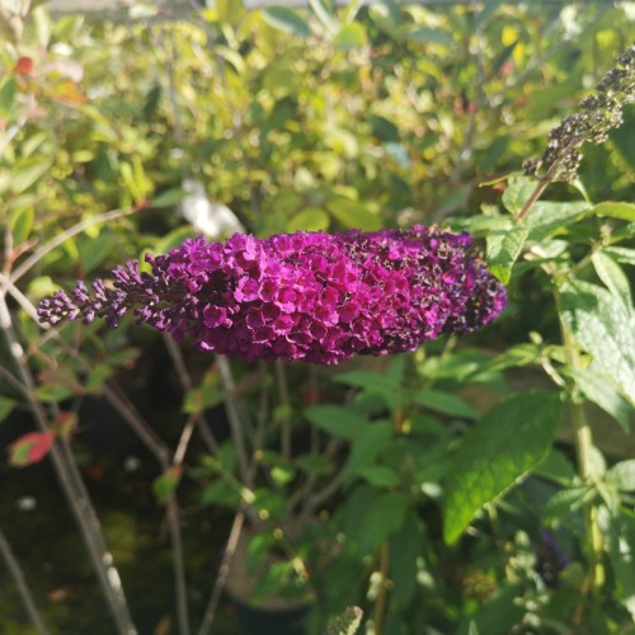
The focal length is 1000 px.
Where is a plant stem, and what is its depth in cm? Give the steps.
Location: (584, 469)
Opposite edges: (556, 291), (597, 588)
Span in the image = √((597 - 556)² + (588 - 291)²) = 300 px
Real span ≈ 12.8 cm
Depth = focal length × real span / span in the image = 1000 × 12.8 / 300 = 42.7 cm
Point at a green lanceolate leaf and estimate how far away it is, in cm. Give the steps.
Location: (498, 455)
Opposite edges: (443, 536), (549, 393)
Span in the image = √((549 - 443)² + (536 - 393)²) = 178 px
Real span ≈ 6.8 cm
Depth = focal length × real span / span in the image = 1000 × 6.8 / 178 = 38.2 cm
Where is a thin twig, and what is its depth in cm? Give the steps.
Location: (64, 239)
Opposite edges: (3, 286), (135, 207)
Span in the image = √((135 - 3)² + (286 - 207)²) = 154 px
Real span ≈ 7.7 cm
Depth = focal length × real span / span in the image = 1000 × 7.7 / 154 = 50.0 cm
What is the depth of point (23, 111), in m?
0.502
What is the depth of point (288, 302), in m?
0.323
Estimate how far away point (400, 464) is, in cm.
51.3
